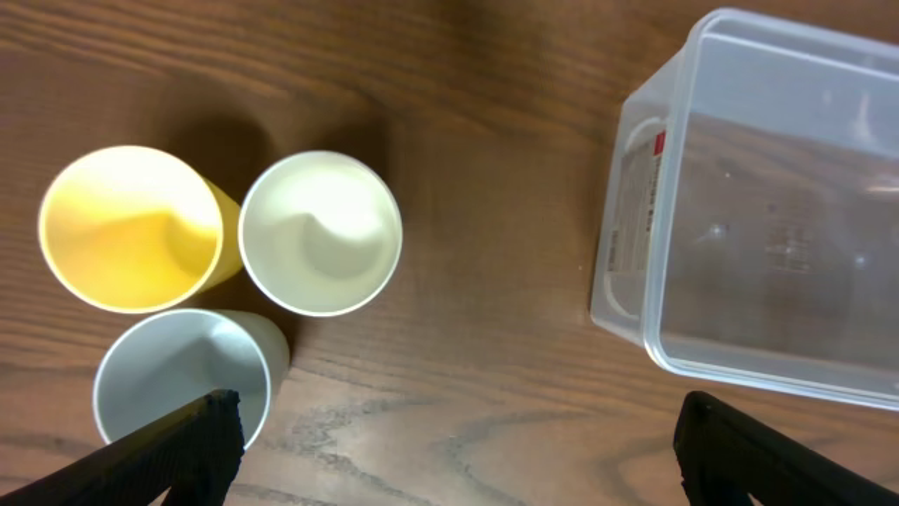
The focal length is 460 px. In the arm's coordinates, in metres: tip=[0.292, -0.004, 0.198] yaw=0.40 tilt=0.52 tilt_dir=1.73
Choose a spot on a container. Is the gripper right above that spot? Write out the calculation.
Container: pixel (747, 280)
Where the gripper would land: (408, 320)
Offset right in the picture ≈ 0.247 m
Offset up in the picture ≈ 0.027 m
Picture right, in the arm's axes = (cos(yaw), sin(yaw)) = (cos(0.40), sin(0.40)) = (0.921, 0.389)
Picture up, in the arm's axes = (-sin(yaw), cos(yaw)) = (-0.389, 0.921)
Move = offset right · picture right + offset up · picture up = 0.247 · (0.921, 0.389) + 0.027 · (-0.389, 0.921) = (0.217, 0.121) m
Target = tip + move = (0.292, -0.004) + (0.217, 0.121) = (0.509, 0.117) m
Length of the move = √(0.217² + 0.121²) = 0.248 m
Lined up (within 0.02 m)? 0.248 ≥ 0.02, so no
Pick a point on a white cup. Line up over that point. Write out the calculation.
White cup: pixel (319, 226)
Where the gripper would land: (408, 320)
Offset right in the picture ≈ -0.057 m
Offset up in the picture ≈ 0.060 m
Picture right, in the arm's axes = (cos(yaw), sin(yaw)) = (cos(0.40), sin(0.40)) = (0.921, 0.389)
Picture up, in the arm's axes = (-sin(yaw), cos(yaw)) = (-0.389, 0.921)
Move = offset right · picture right + offset up · picture up = -0.057 · (0.921, 0.389) + 0.060 · (-0.389, 0.921) = (-0.076, 0.033) m
Target = tip + move = (0.292, -0.004) + (-0.076, 0.033) = (0.216, 0.029) m
Length of the move = √((-0.076)² + 0.033²) = 0.083 m
Lined up already (within 0.02 m)? 0.083 ≥ 0.02, so no
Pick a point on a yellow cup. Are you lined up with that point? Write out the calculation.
Yellow cup: pixel (138, 219)
Where the gripper would land: (408, 320)
Offset right in the picture ≈ -0.155 m
Offset up in the picture ≈ 0.060 m
Picture right, in the arm's axes = (cos(yaw), sin(yaw)) = (cos(0.40), sin(0.40)) = (0.921, 0.389)
Picture up, in the arm's axes = (-sin(yaw), cos(yaw)) = (-0.389, 0.921)
Move = offset right · picture right + offset up · picture up = -0.155 · (0.921, 0.389) + 0.060 · (-0.389, 0.921) = (-0.166, -0.005) m
Target = tip + move = (0.292, -0.004) + (-0.166, -0.005) = (0.126, -0.009) m
Length of the move = √((-0.166)² + (-0.005)²) = 0.166 m
Lined up (within 0.02 m)? 0.166 ≥ 0.02, so no
